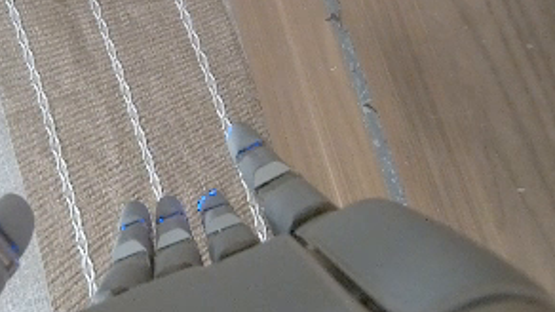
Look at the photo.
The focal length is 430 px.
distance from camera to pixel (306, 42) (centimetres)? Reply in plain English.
In camera coordinates, pixel (306, 42) has a depth of 35.4 centimetres.
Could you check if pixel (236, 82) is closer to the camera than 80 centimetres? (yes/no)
Yes.
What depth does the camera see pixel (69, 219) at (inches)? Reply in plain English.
The depth of pixel (69, 219) is 18.1 inches.
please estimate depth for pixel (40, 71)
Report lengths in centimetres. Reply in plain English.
Pixel (40, 71) is at a depth of 48.9 centimetres.
